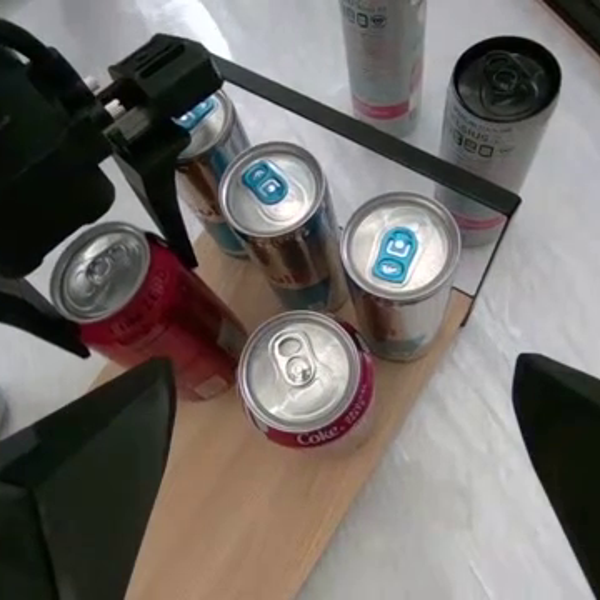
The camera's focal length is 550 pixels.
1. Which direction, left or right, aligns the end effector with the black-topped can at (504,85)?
right
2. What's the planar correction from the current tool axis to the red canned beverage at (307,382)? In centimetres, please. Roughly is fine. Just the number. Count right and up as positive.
[-1, -6]
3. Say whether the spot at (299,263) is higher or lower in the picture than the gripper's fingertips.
Higher
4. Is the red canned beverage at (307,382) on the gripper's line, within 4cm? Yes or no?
No
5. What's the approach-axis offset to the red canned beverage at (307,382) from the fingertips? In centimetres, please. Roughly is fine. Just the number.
11
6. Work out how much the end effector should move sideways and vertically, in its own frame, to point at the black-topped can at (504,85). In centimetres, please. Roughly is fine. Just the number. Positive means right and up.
[10, 6]
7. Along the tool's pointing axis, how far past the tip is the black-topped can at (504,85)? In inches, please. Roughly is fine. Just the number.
8
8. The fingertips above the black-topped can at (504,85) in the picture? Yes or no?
No
